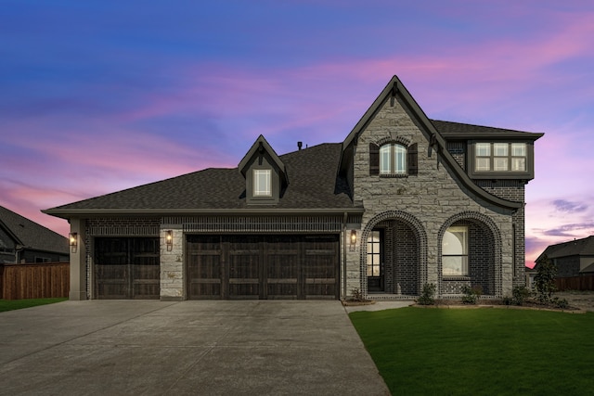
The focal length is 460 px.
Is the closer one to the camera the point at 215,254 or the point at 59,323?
the point at 59,323

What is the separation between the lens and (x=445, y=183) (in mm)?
18422

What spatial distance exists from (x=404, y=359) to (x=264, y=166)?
11.9 metres

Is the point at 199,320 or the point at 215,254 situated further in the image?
the point at 215,254

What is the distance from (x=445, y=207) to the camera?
18359 mm

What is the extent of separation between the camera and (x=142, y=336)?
1132cm

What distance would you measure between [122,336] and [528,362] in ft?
29.6

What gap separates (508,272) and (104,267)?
1650 centimetres

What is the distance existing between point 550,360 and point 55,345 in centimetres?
1036

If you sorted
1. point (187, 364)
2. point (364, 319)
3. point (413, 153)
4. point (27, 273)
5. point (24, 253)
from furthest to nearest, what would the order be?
1. point (24, 253)
2. point (27, 273)
3. point (413, 153)
4. point (364, 319)
5. point (187, 364)

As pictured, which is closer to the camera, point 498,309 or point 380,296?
point 498,309

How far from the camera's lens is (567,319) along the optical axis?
13.4m

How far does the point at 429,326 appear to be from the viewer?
12016 mm

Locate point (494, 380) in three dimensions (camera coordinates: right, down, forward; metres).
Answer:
(3.15, 2.92, 7.35)

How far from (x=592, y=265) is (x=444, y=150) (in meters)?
41.4

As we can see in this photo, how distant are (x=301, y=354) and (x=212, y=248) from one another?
1023 cm

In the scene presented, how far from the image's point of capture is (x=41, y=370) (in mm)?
8328

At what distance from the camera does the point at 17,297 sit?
22266mm

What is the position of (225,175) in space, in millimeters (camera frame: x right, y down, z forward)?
(-3542, -1097, 22672)

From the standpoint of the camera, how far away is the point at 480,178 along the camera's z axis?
67.3 ft

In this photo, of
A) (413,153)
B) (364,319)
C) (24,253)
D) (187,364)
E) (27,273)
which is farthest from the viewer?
(24,253)

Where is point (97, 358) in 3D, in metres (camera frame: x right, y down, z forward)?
(-3.94, 3.18, 9.11)

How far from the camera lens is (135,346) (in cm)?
1015
